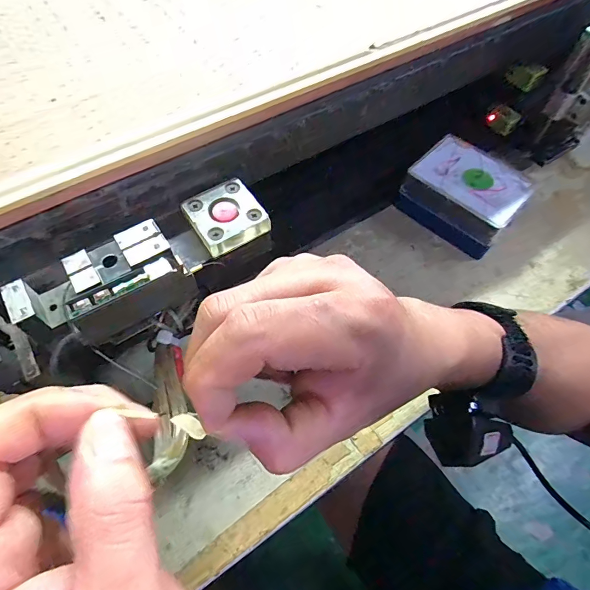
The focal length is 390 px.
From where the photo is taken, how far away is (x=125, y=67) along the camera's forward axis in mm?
259

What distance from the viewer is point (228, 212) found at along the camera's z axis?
0.769 feet

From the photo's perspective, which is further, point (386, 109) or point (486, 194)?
point (486, 194)

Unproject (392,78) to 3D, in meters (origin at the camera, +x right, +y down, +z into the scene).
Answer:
(0.070, -0.156, 0.280)

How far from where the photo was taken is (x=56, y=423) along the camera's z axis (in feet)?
0.406

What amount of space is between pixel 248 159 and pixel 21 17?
218 millimetres

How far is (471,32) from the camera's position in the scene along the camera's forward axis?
0.977ft

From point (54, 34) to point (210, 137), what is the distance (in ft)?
0.531

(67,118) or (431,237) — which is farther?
(431,237)

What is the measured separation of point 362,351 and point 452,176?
31.3 centimetres

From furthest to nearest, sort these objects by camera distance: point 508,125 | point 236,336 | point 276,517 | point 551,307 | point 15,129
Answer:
1. point 508,125
2. point 551,307
3. point 276,517
4. point 15,129
5. point 236,336

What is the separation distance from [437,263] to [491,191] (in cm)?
8.3

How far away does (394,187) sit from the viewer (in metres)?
0.412

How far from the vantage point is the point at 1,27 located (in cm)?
28.5

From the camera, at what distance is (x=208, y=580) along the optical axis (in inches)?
10.38

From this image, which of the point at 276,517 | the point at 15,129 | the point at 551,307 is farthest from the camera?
the point at 551,307

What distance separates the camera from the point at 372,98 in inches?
10.99

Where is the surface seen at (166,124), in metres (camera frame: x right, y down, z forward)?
(-0.075, -0.100, 0.228)

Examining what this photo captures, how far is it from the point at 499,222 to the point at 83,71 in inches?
13.81

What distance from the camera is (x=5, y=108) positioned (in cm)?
23.5

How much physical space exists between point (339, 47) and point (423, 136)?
165 millimetres

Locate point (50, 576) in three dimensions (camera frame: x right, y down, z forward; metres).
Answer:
(-0.069, 0.079, 0.109)

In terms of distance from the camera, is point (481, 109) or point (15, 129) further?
point (481, 109)
